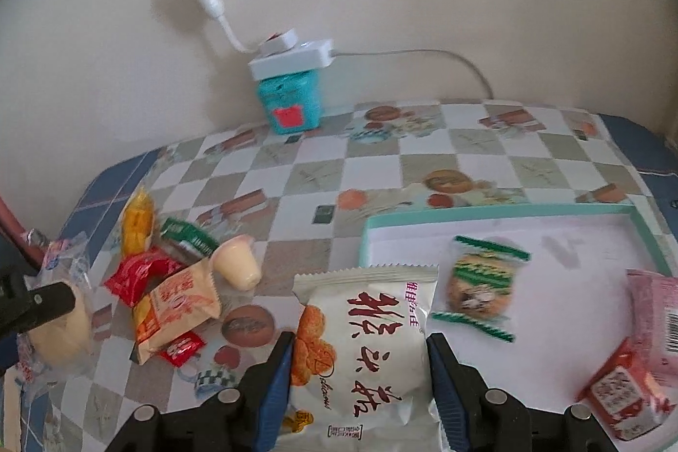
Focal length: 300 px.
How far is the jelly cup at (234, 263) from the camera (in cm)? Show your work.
Physical size ≈ 4.6 cm
Endpoints: (228, 240), (242, 292)
Size in pixels = √((242 - 228)² + (292 - 240)²) = 54 px
Depth = focal length × physical size / size in pixels = 300 × 4.6 / 54 = 25.6 cm
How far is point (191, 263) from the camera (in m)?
0.291
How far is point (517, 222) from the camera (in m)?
0.244
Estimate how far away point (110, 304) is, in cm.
27.5
